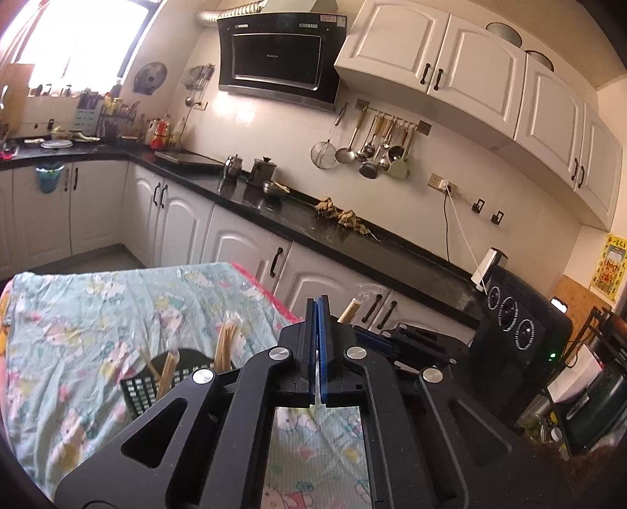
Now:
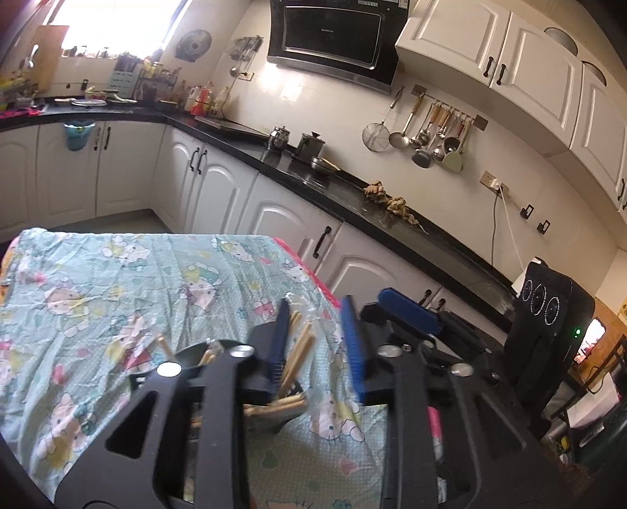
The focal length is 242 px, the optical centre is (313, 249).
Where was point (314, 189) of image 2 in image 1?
[264, 215]
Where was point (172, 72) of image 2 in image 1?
[131, 107]
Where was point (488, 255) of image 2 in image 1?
[443, 252]
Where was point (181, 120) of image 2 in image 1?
[142, 155]
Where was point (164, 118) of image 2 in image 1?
[126, 155]
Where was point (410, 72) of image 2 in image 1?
[353, 88]
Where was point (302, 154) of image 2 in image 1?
[255, 180]
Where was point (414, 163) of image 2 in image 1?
[361, 175]
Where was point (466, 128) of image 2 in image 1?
[409, 135]
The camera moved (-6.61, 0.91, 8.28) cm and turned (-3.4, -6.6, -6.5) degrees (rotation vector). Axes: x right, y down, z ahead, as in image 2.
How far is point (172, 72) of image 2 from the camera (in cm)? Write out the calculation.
Same point in image 1: (131, 107)
Lens distortion: too large to triangulate
Depth by eye ≈ 122.2 cm
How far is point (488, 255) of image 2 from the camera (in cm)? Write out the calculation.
Same point in image 1: (443, 252)
Lens distortion: too large to triangulate
Depth by eye ≈ 103.8 cm
